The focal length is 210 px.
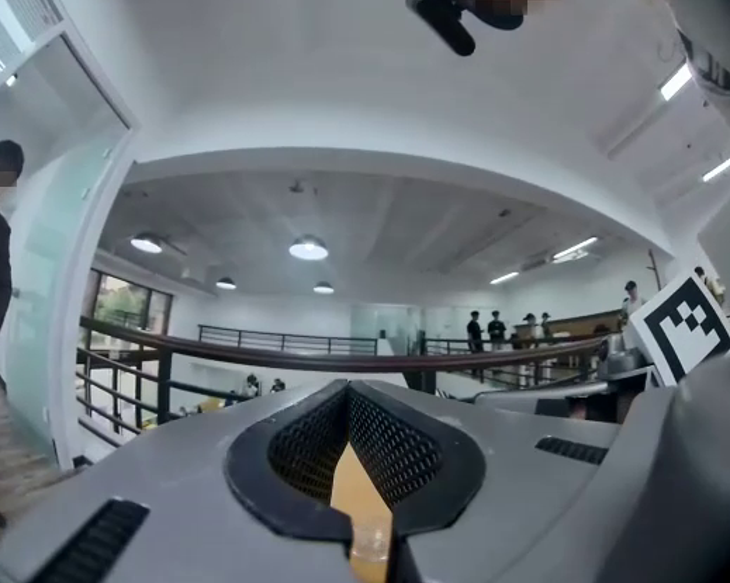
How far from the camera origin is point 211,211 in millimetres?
3240

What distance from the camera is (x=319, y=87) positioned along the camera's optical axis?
1225mm

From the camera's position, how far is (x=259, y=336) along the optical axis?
554.1cm

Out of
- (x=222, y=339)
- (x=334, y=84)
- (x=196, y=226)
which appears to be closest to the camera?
(x=334, y=84)

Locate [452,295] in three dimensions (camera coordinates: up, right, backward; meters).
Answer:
(-0.146, 2.669, -6.366)

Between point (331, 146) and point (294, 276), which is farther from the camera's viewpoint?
point (294, 276)

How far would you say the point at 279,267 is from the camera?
5.607 metres

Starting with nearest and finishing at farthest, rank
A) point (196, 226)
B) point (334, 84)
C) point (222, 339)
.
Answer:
point (334, 84)
point (196, 226)
point (222, 339)

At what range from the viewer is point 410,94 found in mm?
1311

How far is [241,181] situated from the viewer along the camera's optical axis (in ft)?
8.822

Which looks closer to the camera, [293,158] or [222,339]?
[293,158]

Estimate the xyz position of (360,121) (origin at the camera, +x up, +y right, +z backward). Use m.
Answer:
(1.113, -0.006, -1.155)

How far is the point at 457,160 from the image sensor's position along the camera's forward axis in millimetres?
1172

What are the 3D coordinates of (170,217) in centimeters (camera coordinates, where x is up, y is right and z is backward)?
(146.9, -388.6, -312.6)

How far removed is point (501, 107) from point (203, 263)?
527.6cm

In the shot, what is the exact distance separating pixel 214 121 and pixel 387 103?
4.215ft

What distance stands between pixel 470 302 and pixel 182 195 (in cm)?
772.2

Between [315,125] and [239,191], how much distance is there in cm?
255.0

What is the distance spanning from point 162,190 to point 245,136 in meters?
3.111

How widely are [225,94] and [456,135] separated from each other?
187.1 cm

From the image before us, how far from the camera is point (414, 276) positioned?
20.618ft

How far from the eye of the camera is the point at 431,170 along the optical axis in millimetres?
1237

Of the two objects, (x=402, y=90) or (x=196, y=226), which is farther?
(x=196, y=226)
